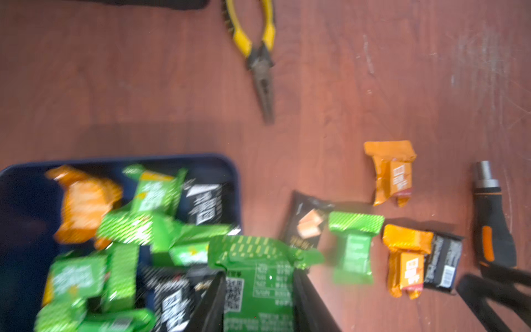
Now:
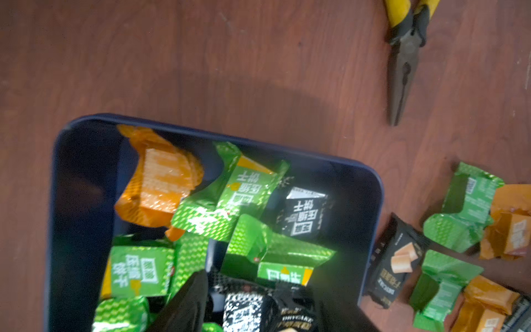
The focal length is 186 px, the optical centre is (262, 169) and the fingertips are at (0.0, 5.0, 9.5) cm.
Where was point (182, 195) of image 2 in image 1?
[103, 212]
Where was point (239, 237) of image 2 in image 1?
[156, 234]
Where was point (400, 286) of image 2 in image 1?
[314, 248]
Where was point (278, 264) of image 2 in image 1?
[187, 247]
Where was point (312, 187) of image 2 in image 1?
[209, 182]
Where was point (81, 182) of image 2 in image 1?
[24, 220]
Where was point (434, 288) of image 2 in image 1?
[344, 243]
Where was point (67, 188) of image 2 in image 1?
[12, 226]
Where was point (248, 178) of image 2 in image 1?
[152, 186]
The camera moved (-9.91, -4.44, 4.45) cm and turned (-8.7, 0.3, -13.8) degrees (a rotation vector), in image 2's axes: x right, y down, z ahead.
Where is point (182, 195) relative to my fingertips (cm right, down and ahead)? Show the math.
Match in image 1: (103, 212)
Lens distortion: small
With the camera's turn undone = (103, 212) rotated by (8.7, -0.3, 13.8) degrees = (100, 145)
Disparity in x = 100 - 182 = -82 px
Pixels from centre = 100 - 262 = -162 px
Depth = (focal length * move right - pixels from centre * move ahead) / disparity = (186 * (-9.91) - (-162) * 4.45) / (-82) = (-1843.26 - (-720.9)) / (-82) = -1122.36 / (-82) = 13.7 cm
Right of the camera = (x - centre x) * depth / focal length = (182 - 262) * 13.7 / 186 = -5.9 cm
Down from the camera = (y - centre y) * depth / focal length = (195 - 169) * 13.7 / 186 = 1.9 cm
From the fingertips = (right, down, depth) - fingertips = (-5.9, 1.9, 13.7) - (0.0, 5.0, 9.5) = (-5.9, -3.1, 4.2) cm
Between the fingers? no
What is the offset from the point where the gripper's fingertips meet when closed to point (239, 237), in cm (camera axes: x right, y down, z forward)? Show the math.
Match in image 1: (156, 234)
Lens distortion: small
With the camera's turn undone = (156, 234) rotated by (8.7, -0.3, 13.8) degrees = (149, 178)
Disparity in x = 149 - 239 = -90 px
Pixels from centre = 149 - 262 = -113 px
Depth = (focal length * move right - pixels from centre * move ahead) / disparity = (186 * (-9.91) - (-113) * 4.45) / (-90) = (-1843.26 - (-502.85)) / (-90) = -1340.41 / (-90) = 14.9 cm
Right of the camera: about -1.8 cm
Down from the camera: about 5.1 cm
From the fingertips = (right, down, depth) - fingertips = (-1.8, 5.1, 14.9) - (0.0, 5.0, 9.5) = (-1.8, 0.1, 5.4) cm
Between the fingers? no
